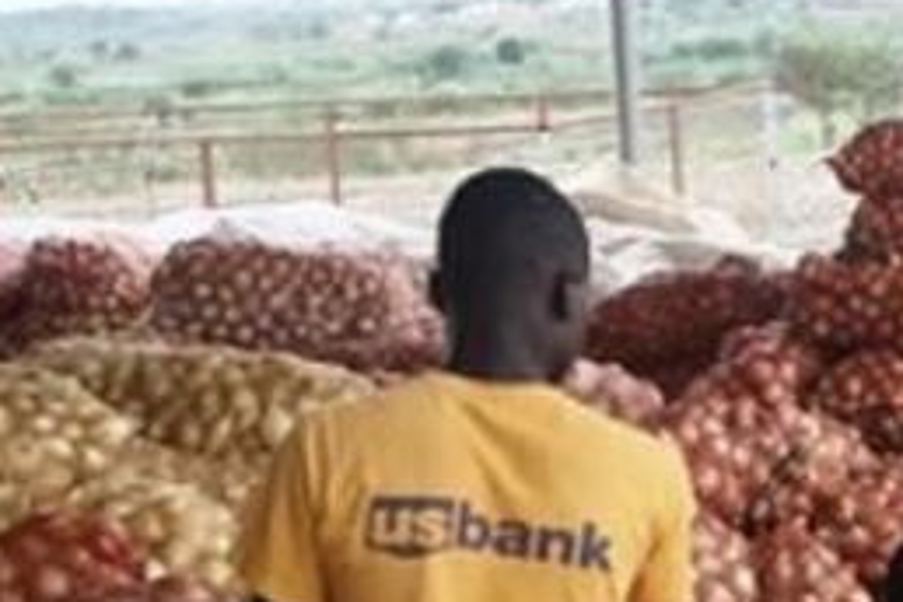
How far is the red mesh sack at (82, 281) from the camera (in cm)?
729.3
